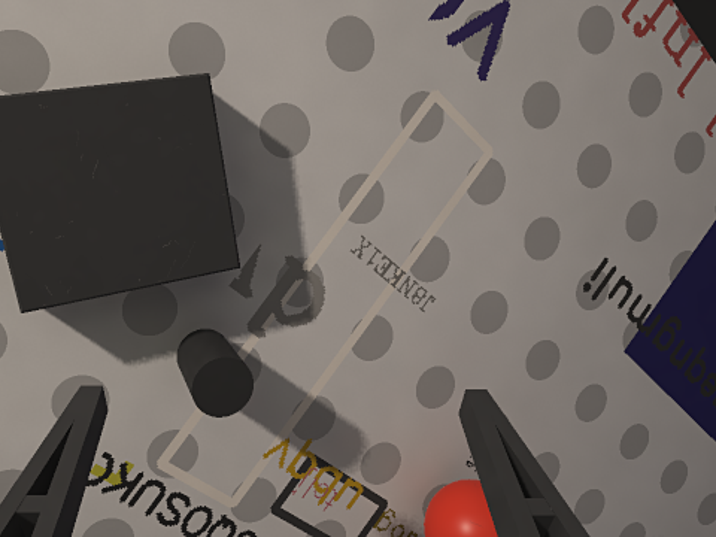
* **TCP to the cap seen at x=214, y=373 along tool axis:** 3 centimeters.
* **TCP to the box seen at x=106, y=187 along tool axis:** 6 centimeters.
* **TCP to the ball seen at x=460, y=512 along tool axis:** 4 centimeters.
